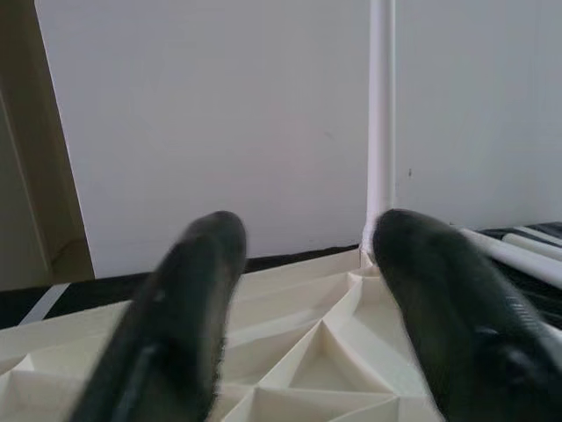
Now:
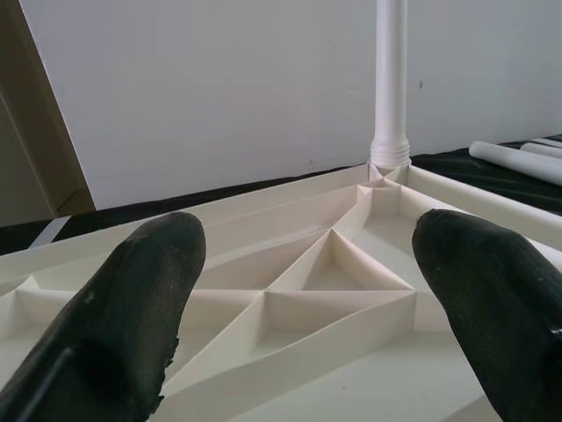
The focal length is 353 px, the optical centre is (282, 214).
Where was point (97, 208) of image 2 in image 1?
[96, 276]
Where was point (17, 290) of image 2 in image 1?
[12, 371]
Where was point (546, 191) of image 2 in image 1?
[527, 285]
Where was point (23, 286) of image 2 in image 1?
[19, 367]
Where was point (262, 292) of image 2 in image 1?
[252, 387]
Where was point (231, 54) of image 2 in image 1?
[237, 142]
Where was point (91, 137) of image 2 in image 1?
[101, 210]
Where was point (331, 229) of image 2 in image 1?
[321, 320]
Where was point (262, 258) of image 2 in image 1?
[255, 347]
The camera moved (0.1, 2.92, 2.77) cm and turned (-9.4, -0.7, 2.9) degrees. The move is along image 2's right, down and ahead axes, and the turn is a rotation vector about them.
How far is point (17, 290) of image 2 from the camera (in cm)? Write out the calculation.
In image 1: (12, 371)
Lens distortion: small
Corrected for the turn = (12, 371) rotated by (9.4, 0.7, -2.9) degrees = (41, 317)
Disparity in y = 317 − 290 = 27 px
Pixels from centre = 317 − 214 = 103 px
Depth = (focal length × move down − pixels from centre × move ahead) / disparity = (353 × 2.92 − 103 × 2.77) / 27 = (1030.76 − 285.31) / 27 = 745.45 / 27 = 27.6 cm
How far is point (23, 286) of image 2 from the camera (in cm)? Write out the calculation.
In image 1: (19, 367)
Lens distortion: small
Corrected for the turn = (19, 367) rotated by (9.4, 0.7, -2.9) degrees = (46, 313)
Disparity in y = 313 − 286 = 27 px
Pixels from centre = 313 − 214 = 99 px
Depth = (focal length × move down − pixels from centre × move ahead) / disparity = (353 × 2.92 − 99 × 2.77) / 27 = (1030.76 − 274.23) / 27 = 756.53 / 27 = 28.0 cm
